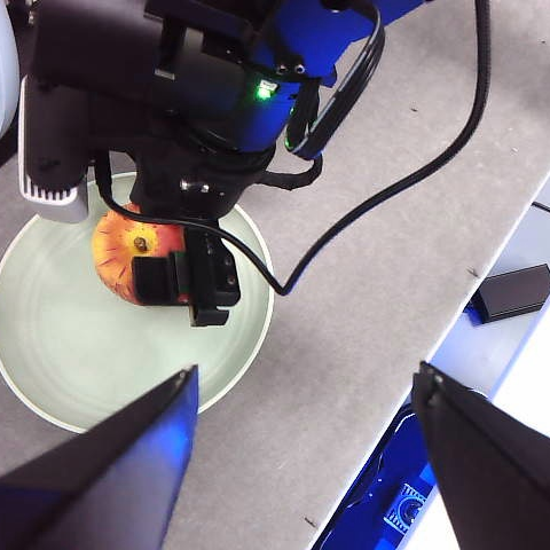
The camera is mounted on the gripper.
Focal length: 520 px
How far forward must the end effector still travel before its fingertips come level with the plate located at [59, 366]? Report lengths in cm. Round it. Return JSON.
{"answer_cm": 22}
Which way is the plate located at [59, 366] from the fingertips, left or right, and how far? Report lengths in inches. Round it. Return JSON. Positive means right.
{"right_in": -7}
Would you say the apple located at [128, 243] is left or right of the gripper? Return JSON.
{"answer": "left"}
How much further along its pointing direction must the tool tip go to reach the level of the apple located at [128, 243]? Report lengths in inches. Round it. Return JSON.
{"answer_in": 8}
